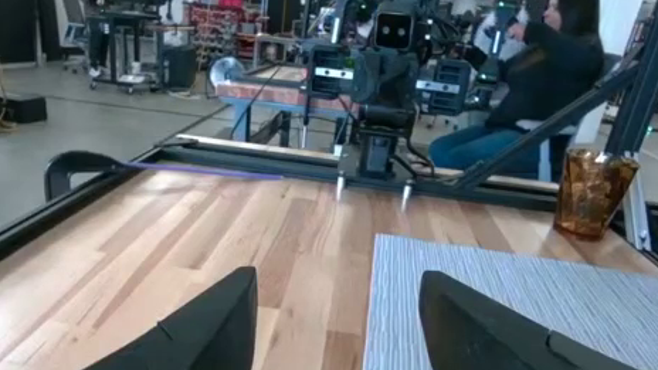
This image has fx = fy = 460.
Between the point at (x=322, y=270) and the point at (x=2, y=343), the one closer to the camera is the point at (x=2, y=343).
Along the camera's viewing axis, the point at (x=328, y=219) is 66.0 centimeters out.
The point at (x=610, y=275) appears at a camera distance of 58.1 centimeters.
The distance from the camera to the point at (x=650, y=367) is 40.7 centimeters.
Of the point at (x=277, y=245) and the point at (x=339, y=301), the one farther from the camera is the point at (x=277, y=245).
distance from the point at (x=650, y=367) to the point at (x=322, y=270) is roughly 31.8 centimeters
